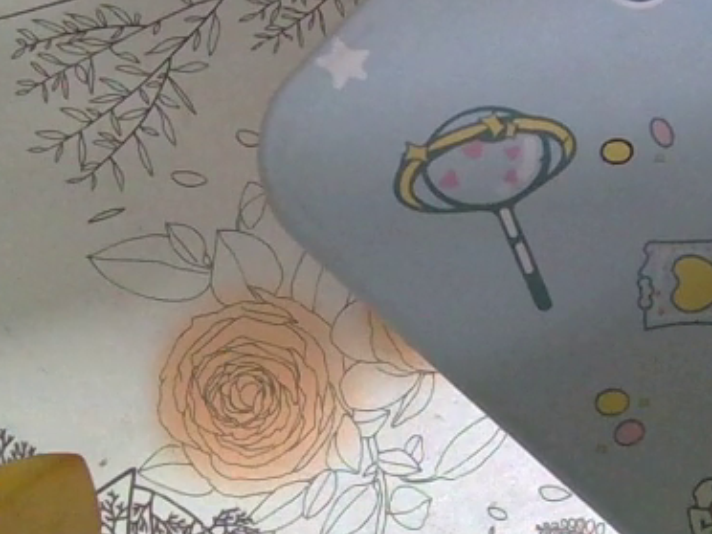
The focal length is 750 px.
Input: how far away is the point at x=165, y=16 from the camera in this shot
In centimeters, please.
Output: 16.6 cm, roughly.
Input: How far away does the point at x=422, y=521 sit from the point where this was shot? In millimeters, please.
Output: Estimated at 164 mm.
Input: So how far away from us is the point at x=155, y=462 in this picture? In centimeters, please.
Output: Its depth is about 16.7 cm.
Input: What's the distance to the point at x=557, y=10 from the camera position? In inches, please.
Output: It's 3.4 in away.
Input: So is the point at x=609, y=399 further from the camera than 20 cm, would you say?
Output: Nope.
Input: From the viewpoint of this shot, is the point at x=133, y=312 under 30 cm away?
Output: Yep.
